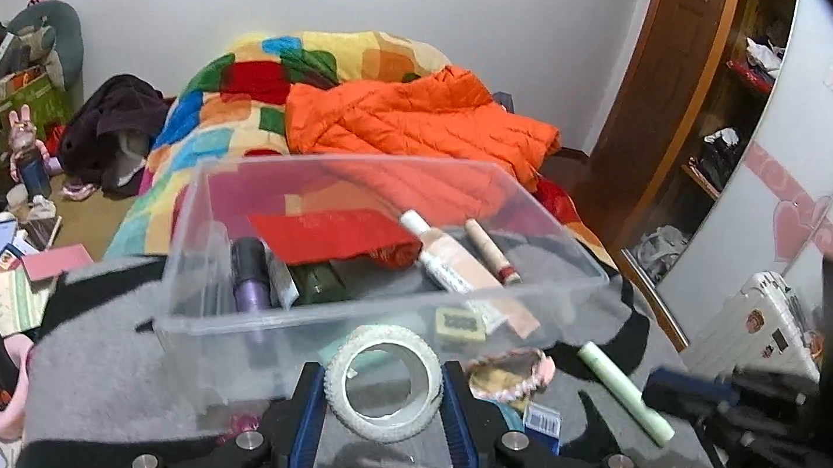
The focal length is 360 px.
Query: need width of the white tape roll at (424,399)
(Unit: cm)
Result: about 3.8 centimeters
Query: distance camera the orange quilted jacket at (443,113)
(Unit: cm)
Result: about 63.7 centimeters
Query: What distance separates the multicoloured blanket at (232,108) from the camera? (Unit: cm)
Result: about 63.0 centimeters
